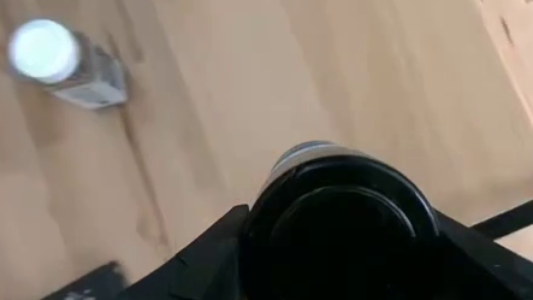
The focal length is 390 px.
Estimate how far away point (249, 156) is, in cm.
38.9
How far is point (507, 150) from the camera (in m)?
0.246
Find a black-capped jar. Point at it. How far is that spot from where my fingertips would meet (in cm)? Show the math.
Where the fingertips would meet: pixel (334, 223), depth ≈ 10.9 cm
Black-capped jar: pixel (339, 243), depth ≈ 8.6 cm
Ahead = object depth - fingertip depth = 8.6 - 10.9 = -2.3 cm
Right of the fingertips ≈ -0.1 cm
Down from the fingertips ≈ 0.1 cm
Straight-line distance = √(ahead² + right² + down²) = √((-2.3)² + (-0.1)² + 0.1²) = 2.3 cm
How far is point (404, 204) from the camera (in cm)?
8.6
